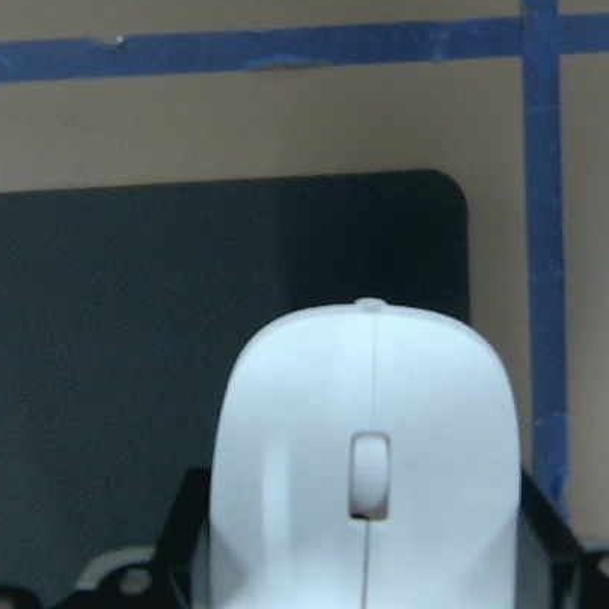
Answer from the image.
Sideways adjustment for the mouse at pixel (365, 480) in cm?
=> 0.1 cm to the right
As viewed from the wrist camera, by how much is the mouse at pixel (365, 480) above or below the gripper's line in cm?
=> 1.5 cm up
